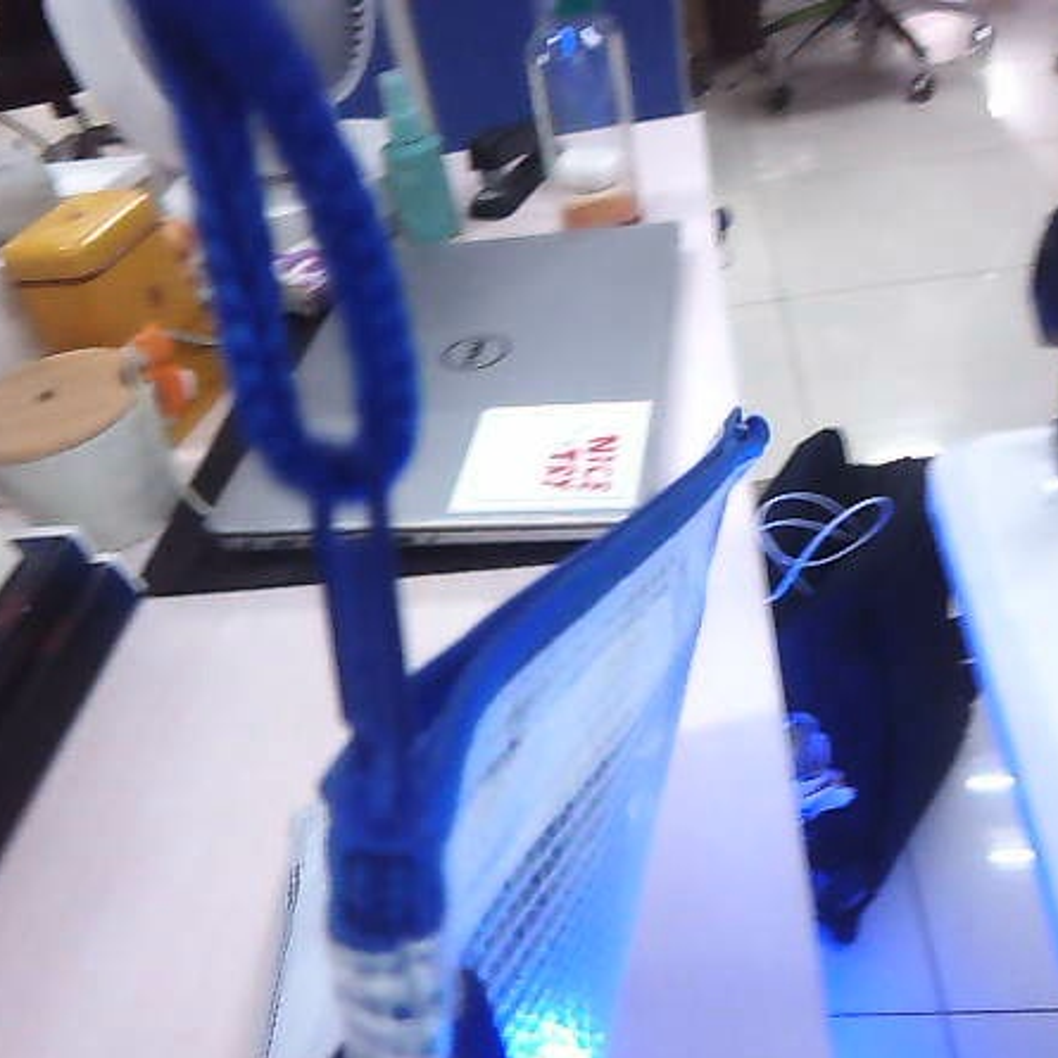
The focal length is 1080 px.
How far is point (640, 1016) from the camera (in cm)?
33.9
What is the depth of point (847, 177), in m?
2.821
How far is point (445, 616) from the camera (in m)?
0.503
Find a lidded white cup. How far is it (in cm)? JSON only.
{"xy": [77, 438], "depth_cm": 54.0}
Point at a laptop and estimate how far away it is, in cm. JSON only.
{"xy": [495, 357], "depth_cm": 62.6}
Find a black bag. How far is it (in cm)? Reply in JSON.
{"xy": [885, 645], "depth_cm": 104.2}
